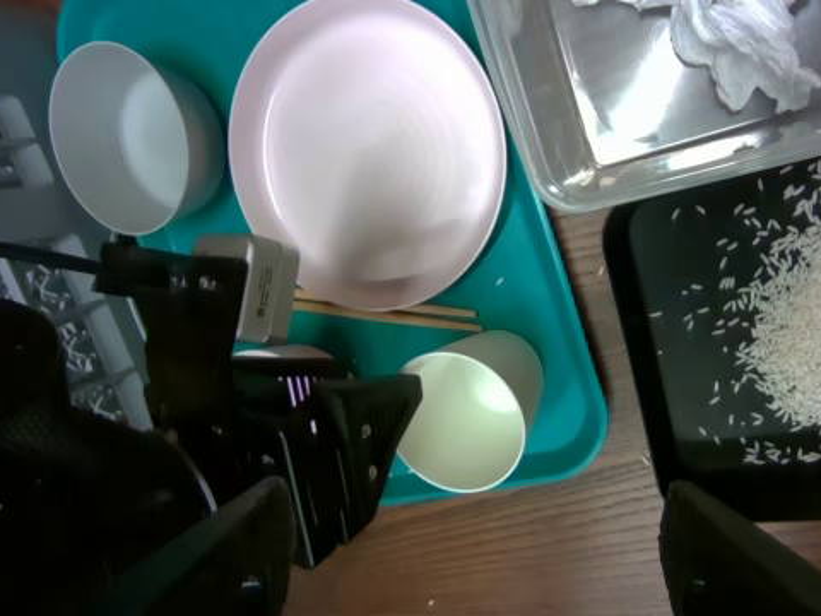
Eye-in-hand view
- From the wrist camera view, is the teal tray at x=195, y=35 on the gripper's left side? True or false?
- true
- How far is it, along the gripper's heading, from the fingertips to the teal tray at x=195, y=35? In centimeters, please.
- 33 centimeters or so.
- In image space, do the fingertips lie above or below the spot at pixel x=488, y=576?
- In the picture, the fingertips are above the spot at pixel x=488, y=576.
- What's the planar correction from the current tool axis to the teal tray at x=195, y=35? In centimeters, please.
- Shift 19 centimeters left and 8 centimeters up.
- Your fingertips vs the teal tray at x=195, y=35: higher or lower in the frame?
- In the frame, the fingertips appear lower than the teal tray at x=195, y=35.
